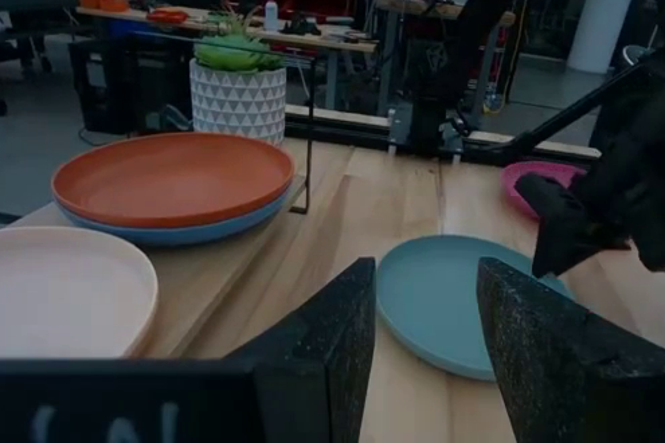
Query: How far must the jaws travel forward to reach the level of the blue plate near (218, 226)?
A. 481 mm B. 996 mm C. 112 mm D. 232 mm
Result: D.
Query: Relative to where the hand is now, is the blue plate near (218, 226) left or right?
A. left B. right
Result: A.
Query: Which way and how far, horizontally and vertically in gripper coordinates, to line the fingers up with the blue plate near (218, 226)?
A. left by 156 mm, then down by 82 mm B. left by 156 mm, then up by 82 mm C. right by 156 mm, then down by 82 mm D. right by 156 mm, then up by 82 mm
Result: A.
